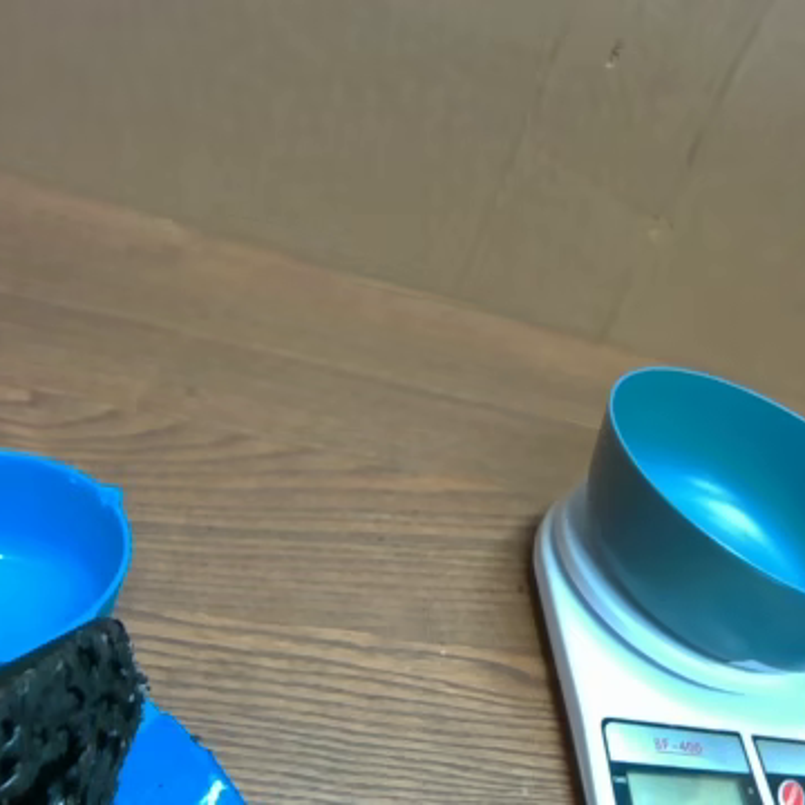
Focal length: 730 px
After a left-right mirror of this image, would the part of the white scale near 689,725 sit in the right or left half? Left.
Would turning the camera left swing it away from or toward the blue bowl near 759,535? Away from.
